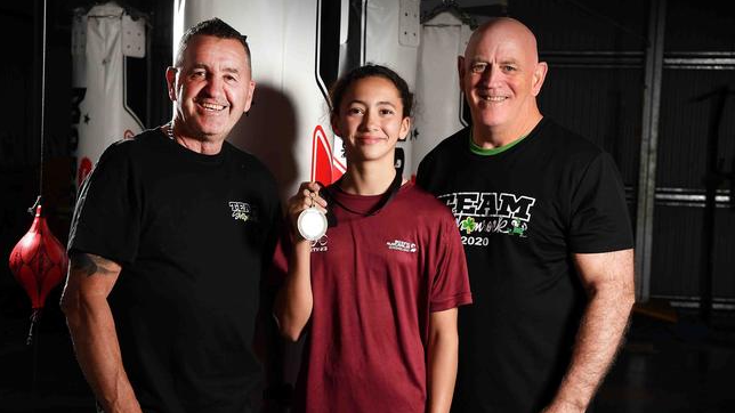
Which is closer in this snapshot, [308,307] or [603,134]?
[308,307]

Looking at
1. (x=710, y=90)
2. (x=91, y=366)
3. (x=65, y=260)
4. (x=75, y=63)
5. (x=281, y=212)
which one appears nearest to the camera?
(x=91, y=366)

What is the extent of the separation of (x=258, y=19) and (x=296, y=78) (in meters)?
0.22

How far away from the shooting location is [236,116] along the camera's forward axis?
6.14 feet

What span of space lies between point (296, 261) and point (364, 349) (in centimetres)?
29

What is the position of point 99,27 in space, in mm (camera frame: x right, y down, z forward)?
(-2202, -1470, 5700)

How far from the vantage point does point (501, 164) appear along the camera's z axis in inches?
78.7

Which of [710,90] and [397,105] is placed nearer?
[397,105]

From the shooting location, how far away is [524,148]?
2.00 metres

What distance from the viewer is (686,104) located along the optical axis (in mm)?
9843

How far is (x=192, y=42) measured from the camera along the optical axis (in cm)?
184

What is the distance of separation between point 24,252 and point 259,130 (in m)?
1.85

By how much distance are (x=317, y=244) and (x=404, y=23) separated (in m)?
2.49

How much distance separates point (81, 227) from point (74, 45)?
4.83 meters

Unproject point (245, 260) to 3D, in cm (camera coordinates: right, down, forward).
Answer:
(-31, 14, 179)

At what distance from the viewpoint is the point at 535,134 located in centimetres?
202

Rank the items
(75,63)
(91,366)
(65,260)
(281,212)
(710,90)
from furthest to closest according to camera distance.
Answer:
1. (710,90)
2. (75,63)
3. (65,260)
4. (281,212)
5. (91,366)

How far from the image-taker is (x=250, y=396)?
6.07 ft

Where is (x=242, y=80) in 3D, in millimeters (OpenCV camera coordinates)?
(-337, -340, 1871)

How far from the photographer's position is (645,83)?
9.75 m

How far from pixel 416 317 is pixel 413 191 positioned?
338 mm

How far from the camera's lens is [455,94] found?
4563mm
